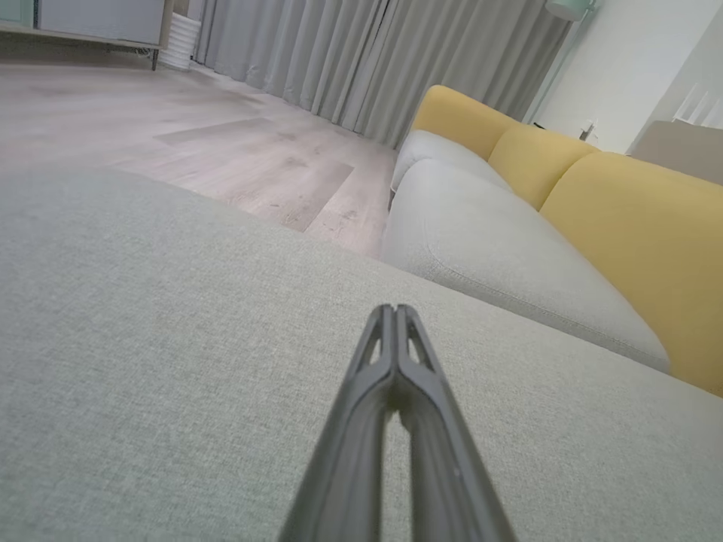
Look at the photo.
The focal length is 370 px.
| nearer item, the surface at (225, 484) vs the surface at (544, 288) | surface at (225, 484) |
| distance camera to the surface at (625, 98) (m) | 1.79 |
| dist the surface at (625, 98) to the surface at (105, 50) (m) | 3.18 |
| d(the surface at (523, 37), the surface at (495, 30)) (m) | 0.24 |
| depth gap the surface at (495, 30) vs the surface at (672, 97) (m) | 1.59 |
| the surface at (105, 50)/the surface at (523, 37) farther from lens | surface at (523, 37) |
